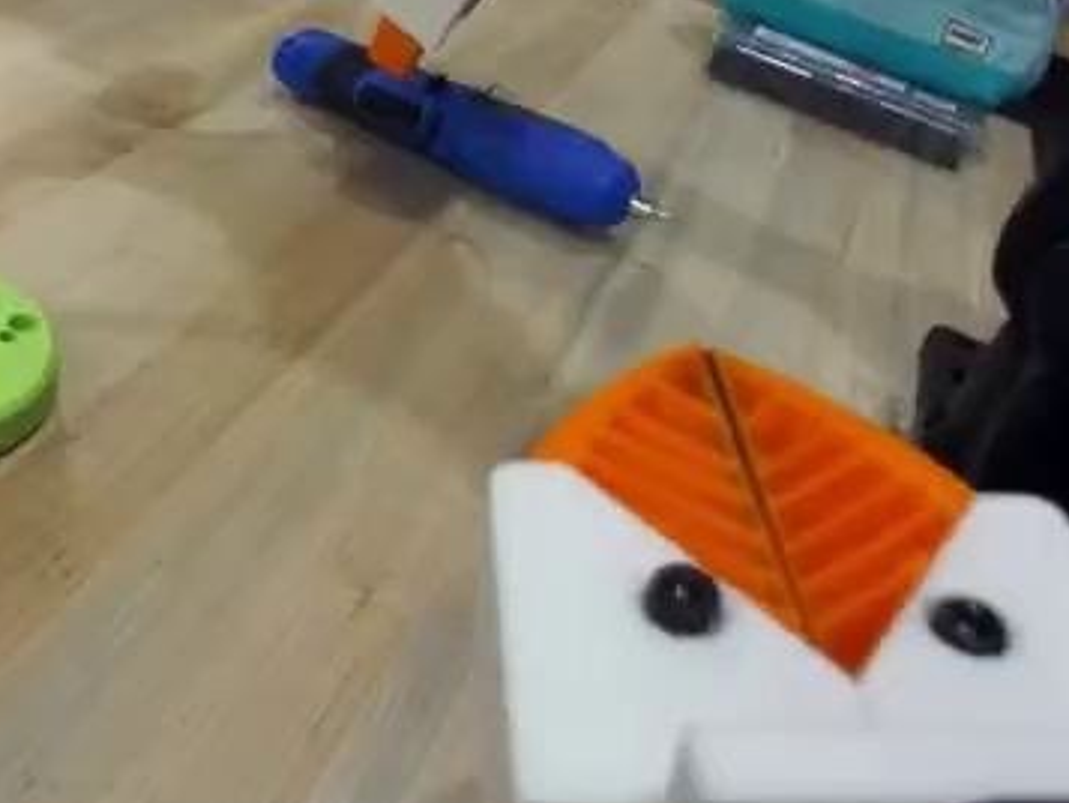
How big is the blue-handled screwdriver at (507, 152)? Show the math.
Physical size: about 22.7 cm
Edge pixels: (273, 58), (662, 214)
Size in the image = sqrt((662 - 273)^2 + (214 - 58)^2) = 419 px
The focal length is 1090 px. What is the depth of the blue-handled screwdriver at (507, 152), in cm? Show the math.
Distance from the camera = focal length * physical size / size in the image = 1090 * 22.7 / 419 = 59.1 cm
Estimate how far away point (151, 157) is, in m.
0.52
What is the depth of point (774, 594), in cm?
11.7
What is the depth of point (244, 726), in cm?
30.4
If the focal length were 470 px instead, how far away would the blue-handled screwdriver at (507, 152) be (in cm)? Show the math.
Distance from the camera = focal length * physical size / size in the image = 470 * 22.7 / 419 = 25.5 cm
